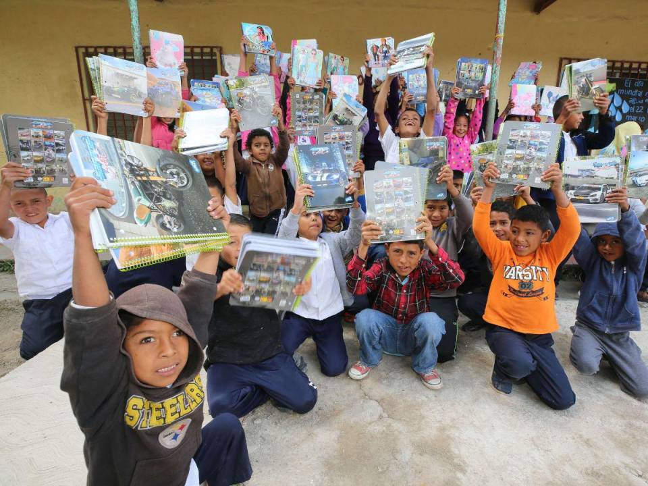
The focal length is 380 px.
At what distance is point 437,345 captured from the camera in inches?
99.2

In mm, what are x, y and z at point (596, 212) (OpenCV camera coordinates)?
(1793, -202, 2504)

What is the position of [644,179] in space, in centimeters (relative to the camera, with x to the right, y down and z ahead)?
(194, -38, 229)

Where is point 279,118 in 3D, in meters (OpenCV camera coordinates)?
(-0.39, -1.09, 3.32)

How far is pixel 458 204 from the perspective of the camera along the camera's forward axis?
9.10ft

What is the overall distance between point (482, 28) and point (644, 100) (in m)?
2.79

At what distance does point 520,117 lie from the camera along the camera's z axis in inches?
154

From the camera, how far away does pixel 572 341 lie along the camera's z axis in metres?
2.53

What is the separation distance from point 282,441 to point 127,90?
96.1 inches

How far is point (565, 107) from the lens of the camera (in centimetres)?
274

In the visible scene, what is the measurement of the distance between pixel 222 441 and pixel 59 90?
20.4 feet

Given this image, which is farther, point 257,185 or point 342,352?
point 257,185

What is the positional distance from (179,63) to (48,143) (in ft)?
4.14

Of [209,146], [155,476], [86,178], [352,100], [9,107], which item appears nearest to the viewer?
[86,178]

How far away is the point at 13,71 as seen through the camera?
18.1 ft

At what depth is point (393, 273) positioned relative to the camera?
251cm

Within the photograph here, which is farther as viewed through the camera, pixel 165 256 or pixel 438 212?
pixel 438 212

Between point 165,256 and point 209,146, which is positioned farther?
point 209,146

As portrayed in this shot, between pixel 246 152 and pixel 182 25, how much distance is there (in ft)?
10.4

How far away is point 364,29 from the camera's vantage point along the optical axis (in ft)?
18.5

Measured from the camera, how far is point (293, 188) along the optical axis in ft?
12.6

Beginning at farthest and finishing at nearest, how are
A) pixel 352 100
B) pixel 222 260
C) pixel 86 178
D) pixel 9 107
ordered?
pixel 9 107 → pixel 352 100 → pixel 222 260 → pixel 86 178

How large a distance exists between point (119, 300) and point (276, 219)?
89.8 inches
